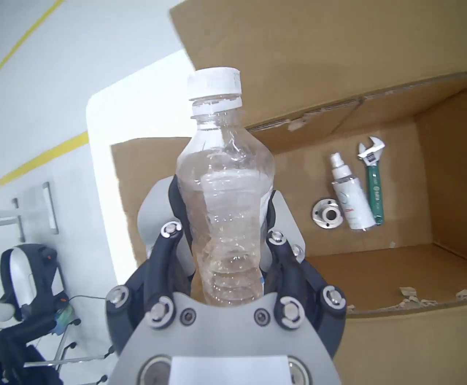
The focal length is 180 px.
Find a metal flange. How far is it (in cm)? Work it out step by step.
Pixel: (327, 217)
Opposite edges: (320, 199), (331, 228)
Size in the image = √((331 - 320)² + (228 - 199)²) = 31 px
Actual size ≈ 5.6 cm
Depth = focal length · actual size / size in the image = 180 · 5.6 / 31 = 32.5 cm
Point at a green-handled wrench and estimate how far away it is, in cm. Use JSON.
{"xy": [373, 182], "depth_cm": 29.0}
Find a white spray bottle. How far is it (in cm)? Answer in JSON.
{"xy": [350, 197], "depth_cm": 28.5}
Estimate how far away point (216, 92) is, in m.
0.091
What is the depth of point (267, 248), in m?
0.094
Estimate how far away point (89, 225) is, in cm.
136.2
